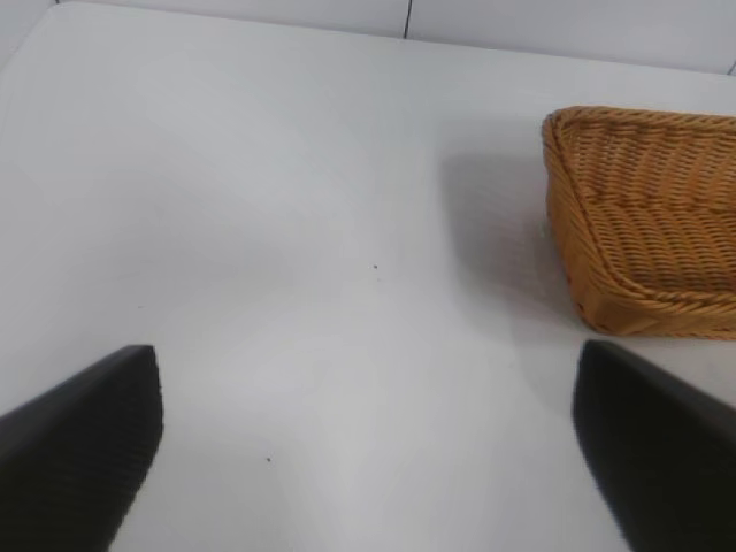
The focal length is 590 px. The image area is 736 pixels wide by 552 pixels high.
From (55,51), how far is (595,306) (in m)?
0.556

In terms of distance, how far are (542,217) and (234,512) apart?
340 mm

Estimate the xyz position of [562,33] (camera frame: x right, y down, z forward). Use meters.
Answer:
(0.211, -0.255, 0.672)

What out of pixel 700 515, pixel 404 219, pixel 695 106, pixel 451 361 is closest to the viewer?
pixel 700 515

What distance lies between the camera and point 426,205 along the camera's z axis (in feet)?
1.684

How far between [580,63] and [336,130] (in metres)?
0.309

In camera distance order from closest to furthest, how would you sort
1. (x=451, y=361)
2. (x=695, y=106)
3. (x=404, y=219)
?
1. (x=451, y=361)
2. (x=404, y=219)
3. (x=695, y=106)

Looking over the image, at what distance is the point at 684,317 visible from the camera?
37.0 cm

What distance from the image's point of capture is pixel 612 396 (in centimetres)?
10.9

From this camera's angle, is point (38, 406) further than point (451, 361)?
No

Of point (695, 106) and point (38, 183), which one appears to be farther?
point (695, 106)

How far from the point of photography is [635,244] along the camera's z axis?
1.603ft

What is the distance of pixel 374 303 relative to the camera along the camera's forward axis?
444 millimetres

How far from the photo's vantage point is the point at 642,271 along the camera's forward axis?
469mm

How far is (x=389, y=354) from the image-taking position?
41.7 cm

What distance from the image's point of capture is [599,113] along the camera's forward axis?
47.2 centimetres

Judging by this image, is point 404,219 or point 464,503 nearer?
point 464,503

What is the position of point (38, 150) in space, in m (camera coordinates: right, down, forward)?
(-0.285, -0.094, 0.507)

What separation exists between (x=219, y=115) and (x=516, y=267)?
0.307m

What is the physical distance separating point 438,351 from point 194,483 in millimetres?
180

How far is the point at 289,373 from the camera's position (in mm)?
400

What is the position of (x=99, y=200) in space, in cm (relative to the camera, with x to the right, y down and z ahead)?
(-22.1, -4.8, 47.9)

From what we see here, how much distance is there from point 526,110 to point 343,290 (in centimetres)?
30.0
